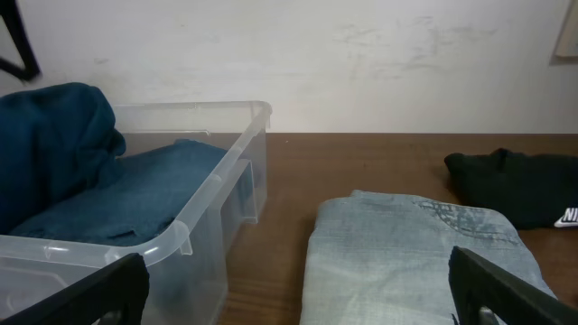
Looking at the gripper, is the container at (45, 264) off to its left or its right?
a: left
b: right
a
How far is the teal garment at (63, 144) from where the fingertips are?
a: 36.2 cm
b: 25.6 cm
a
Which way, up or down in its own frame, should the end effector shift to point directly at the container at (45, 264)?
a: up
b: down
b
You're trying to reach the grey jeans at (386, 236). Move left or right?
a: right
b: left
a
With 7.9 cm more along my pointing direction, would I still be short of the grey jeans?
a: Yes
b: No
a
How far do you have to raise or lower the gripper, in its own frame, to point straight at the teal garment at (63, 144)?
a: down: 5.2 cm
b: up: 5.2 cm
a
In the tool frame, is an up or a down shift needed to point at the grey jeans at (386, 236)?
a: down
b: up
a
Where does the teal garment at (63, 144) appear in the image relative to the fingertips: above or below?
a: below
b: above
b
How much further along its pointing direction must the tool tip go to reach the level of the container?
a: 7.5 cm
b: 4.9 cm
a
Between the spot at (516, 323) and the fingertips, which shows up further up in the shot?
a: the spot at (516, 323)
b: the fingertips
b
